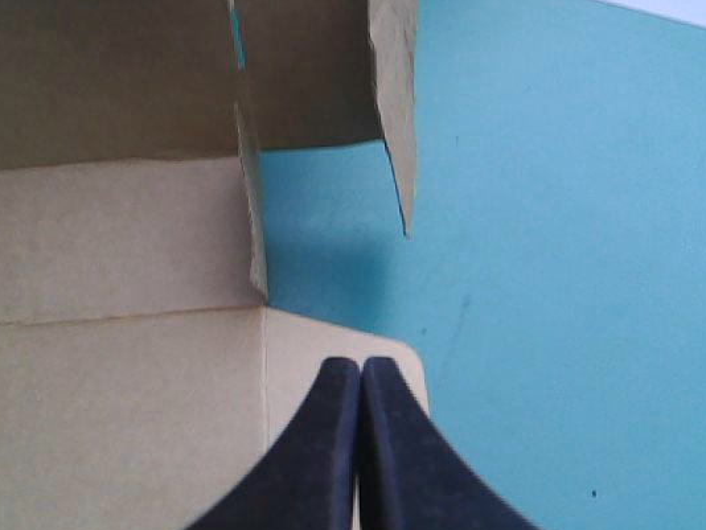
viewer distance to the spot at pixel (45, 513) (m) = 0.33
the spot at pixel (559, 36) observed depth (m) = 0.59
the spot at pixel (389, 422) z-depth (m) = 0.09
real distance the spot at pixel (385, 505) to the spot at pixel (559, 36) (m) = 0.60
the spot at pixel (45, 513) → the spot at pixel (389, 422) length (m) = 0.30
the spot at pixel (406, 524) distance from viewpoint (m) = 0.07
